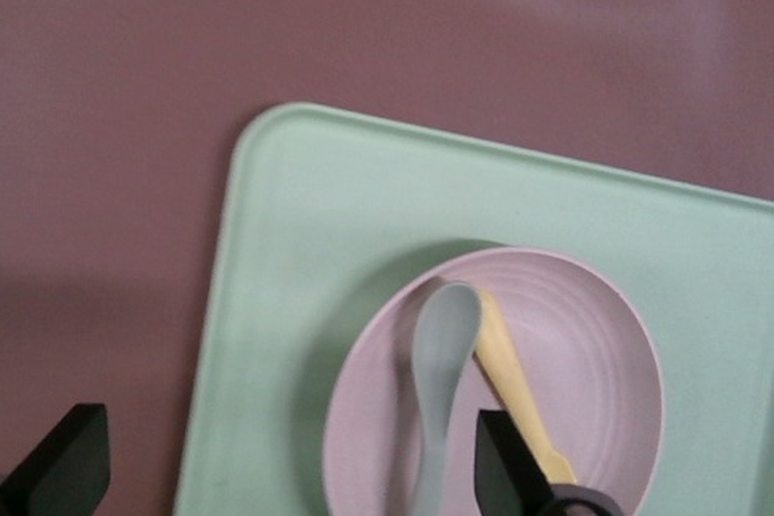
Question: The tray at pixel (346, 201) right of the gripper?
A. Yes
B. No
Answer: A

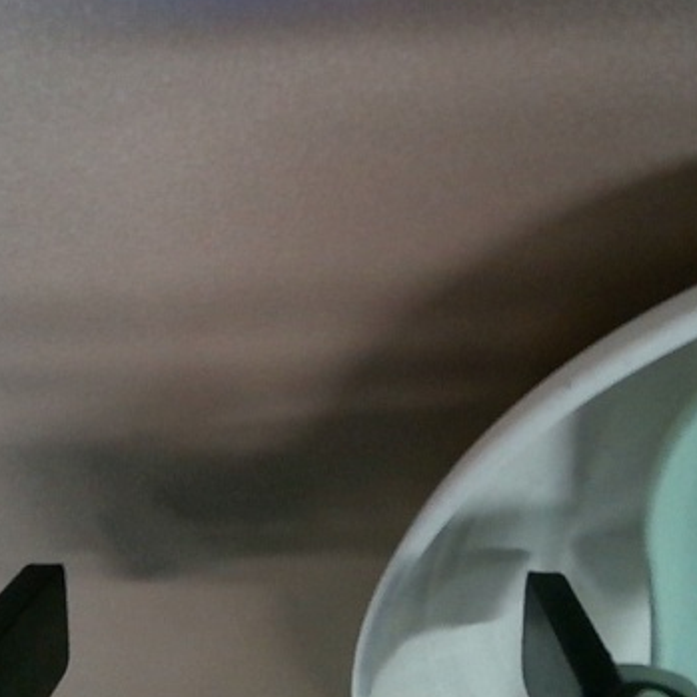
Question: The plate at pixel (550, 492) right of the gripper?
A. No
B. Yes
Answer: B

